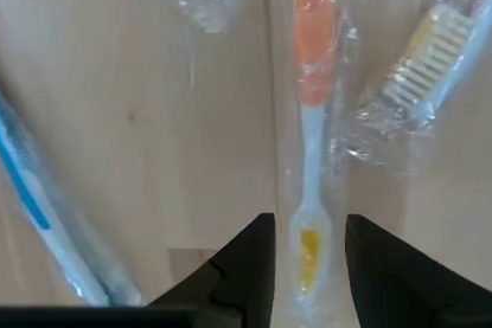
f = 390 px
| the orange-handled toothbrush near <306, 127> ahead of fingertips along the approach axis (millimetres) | 26 |
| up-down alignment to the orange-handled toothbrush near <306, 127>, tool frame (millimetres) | up by 23 |
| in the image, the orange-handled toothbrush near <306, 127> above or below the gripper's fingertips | above |
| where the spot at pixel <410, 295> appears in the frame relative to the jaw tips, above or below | below |
